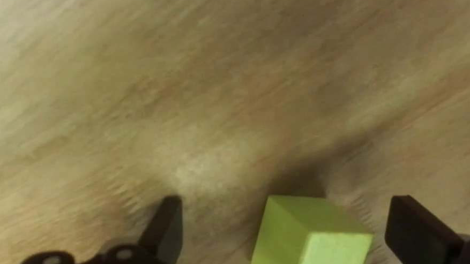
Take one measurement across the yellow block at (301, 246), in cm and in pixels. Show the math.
Physical size ≈ 4.2 cm
Opposite edges: (258, 235), (364, 262)
Size in the image = sqrt((364 - 258)^2 + (262 - 235)^2) = 109 px
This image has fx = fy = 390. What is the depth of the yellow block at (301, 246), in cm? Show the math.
Distance from the camera = focal length * physical size / size in the image = 390 * 4.2 / 109 = 15.0 cm
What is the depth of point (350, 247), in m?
0.143
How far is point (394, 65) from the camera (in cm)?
15.4
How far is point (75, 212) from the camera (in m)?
0.146
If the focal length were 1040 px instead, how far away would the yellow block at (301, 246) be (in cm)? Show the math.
Distance from the camera = focal length * physical size / size in the image = 1040 * 4.2 / 109 = 40.1 cm
